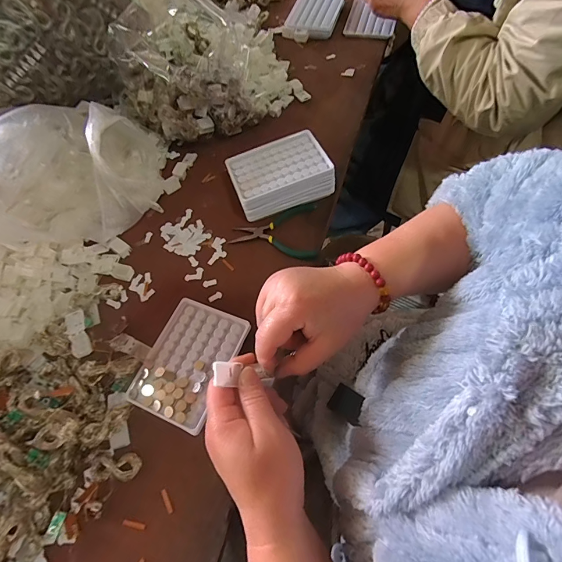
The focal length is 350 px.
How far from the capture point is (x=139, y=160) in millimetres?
549

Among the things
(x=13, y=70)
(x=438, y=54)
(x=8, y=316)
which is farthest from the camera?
(x=438, y=54)

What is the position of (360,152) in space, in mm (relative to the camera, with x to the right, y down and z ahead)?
(190, -307, 835)

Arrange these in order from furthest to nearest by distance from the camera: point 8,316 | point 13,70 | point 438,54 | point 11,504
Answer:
point 438,54, point 13,70, point 8,316, point 11,504

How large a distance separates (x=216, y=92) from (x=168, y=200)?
184 mm

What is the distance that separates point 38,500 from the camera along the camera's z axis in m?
0.340

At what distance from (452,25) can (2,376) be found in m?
0.763

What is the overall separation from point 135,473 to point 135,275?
0.238 metres

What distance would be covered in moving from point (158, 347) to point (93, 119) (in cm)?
29.5

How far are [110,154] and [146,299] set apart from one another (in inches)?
9.12

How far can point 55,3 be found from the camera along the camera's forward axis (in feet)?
1.528

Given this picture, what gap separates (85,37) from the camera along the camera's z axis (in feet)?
1.655

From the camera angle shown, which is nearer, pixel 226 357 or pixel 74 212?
pixel 226 357

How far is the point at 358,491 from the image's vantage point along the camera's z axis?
9.65 inches

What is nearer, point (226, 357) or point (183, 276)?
point (226, 357)

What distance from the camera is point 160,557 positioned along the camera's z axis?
0.319 metres

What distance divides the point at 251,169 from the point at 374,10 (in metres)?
0.414

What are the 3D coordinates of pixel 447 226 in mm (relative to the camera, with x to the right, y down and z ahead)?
(164, -53, 345)

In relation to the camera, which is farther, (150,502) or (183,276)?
(183,276)

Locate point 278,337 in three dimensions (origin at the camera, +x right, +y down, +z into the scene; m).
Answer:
(-0.002, 0.044, 0.272)

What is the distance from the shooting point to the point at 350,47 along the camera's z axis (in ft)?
2.253

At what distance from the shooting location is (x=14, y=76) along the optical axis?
46.7 cm

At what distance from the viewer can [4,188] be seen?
0.436 m
